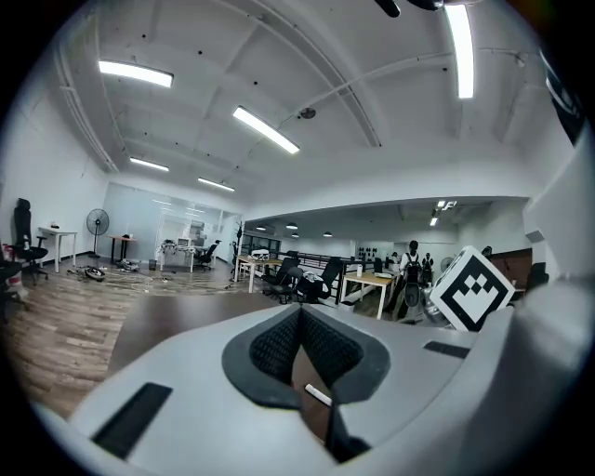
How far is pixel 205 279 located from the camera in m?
3.24

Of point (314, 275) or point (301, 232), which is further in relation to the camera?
point (301, 232)

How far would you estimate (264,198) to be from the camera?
4770mm

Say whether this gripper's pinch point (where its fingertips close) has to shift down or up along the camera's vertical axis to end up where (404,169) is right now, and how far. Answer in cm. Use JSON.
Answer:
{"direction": "up", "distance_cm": 125.0}

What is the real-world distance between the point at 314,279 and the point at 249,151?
357.1 cm

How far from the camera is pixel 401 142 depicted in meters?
1.99

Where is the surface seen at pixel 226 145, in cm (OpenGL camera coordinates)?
(-190.4, 245.5, -310.5)

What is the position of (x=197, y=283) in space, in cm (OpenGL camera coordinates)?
(-236.4, -107.8, -281.0)

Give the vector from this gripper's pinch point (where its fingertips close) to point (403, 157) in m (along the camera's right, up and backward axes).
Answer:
(1.897, 1.506, -1.878)

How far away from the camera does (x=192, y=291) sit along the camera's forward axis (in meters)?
2.31

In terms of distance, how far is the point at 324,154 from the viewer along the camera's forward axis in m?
3.16

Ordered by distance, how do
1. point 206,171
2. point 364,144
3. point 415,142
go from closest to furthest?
point 415,142
point 364,144
point 206,171

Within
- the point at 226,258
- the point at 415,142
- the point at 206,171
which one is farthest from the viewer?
the point at 226,258

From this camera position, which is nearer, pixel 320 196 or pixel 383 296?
pixel 383 296

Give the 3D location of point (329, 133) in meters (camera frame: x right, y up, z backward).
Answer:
(0.652, 2.150, -2.467)

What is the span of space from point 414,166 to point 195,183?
20.014 ft

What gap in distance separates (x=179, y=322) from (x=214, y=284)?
310.4 cm

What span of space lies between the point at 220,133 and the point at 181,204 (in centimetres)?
282.0

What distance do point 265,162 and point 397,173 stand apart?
11.250ft

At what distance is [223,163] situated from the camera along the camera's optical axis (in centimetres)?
391.6

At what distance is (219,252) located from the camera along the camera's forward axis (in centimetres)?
530.5

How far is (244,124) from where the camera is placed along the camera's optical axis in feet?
7.90

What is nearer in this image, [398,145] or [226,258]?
[398,145]

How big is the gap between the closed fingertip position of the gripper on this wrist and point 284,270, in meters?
2.98

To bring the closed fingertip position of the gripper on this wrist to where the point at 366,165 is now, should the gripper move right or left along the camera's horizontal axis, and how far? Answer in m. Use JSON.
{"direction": "right", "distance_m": 1.366}

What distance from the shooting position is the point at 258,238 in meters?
5.46

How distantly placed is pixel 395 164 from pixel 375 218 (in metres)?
2.81
